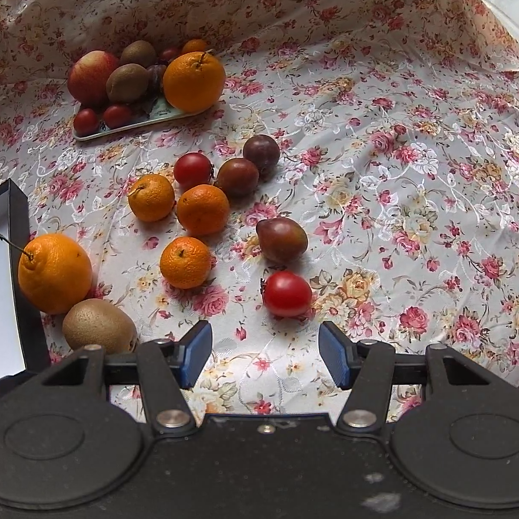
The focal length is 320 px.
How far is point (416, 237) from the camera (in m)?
0.263
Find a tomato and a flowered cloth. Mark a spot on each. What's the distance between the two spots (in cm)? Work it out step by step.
Tomato: at (286, 294), depth ≈ 22.1 cm
Flowered cloth: at (417, 130), depth ≈ 31.1 cm
Difference in the image plane ≈ 22.5 cm
Depth difference = 31.1 - 22.1 = 9.0 cm
Total distance = √(difference in the image plane² + depth difference²) = √(22.5² + 9.0²) = 24.2 cm
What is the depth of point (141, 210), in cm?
25.1
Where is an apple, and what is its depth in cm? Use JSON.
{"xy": [88, 76], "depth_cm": 28.9}
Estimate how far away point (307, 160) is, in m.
0.294
